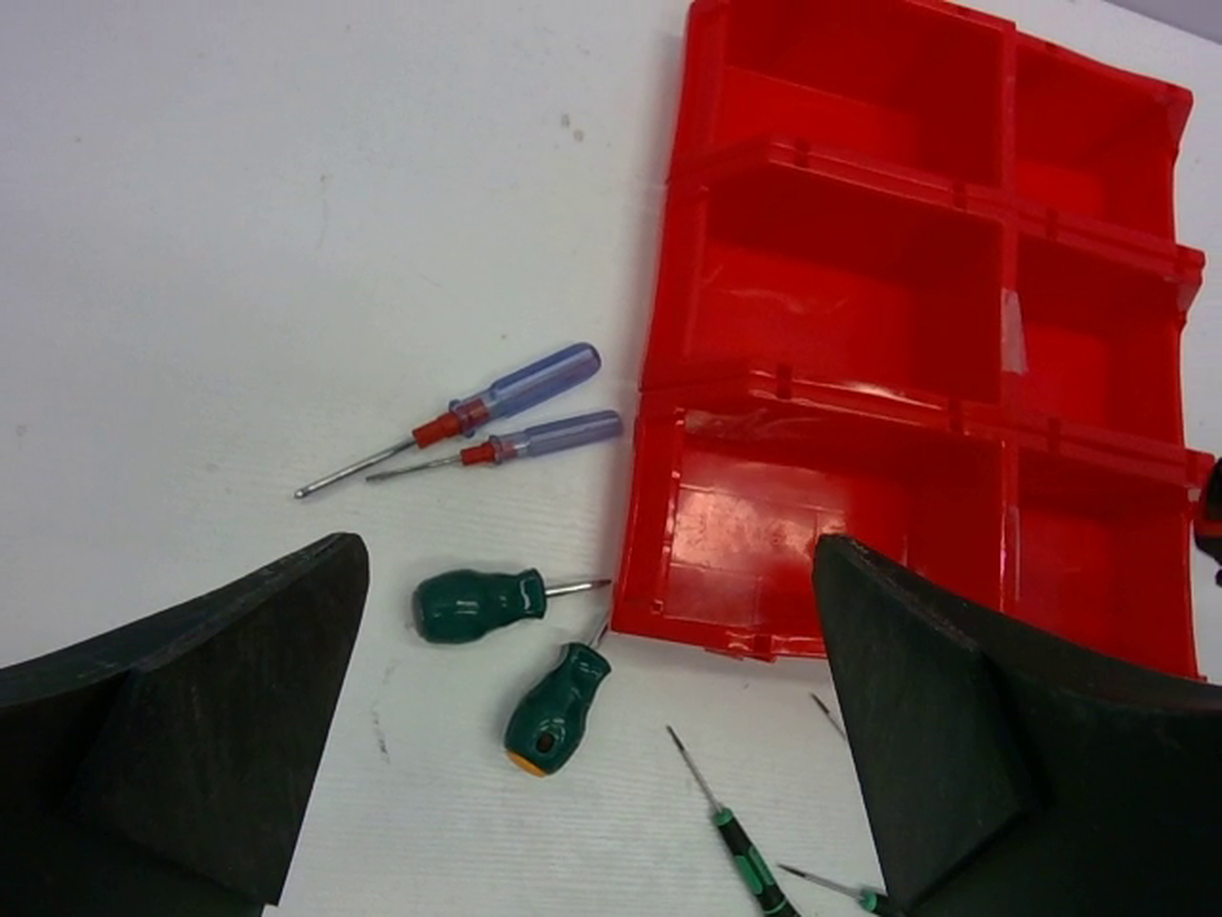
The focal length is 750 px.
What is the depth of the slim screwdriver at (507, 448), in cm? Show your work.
Actual size ≈ 12.8 cm
Edges: (369, 481), (622, 421)
Size in the image = √((622 − 369)² + (481 − 421)²) = 260 px
Distance from the camera = focal length × actual size / size in the image = 750 × 12.8 / 260 = 36.9 cm
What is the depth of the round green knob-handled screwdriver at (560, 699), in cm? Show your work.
Actual size ≈ 6.3 cm
Edges: (525, 770), (590, 640)
Size in the image = √((590 − 525)² + (770 − 640)²) = 145 px
Distance from the camera = focal length × actual size / size in the image = 750 × 6.3 / 145 = 32.6 cm
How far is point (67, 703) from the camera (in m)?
0.070
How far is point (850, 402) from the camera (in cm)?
33.7
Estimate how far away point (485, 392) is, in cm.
36.8
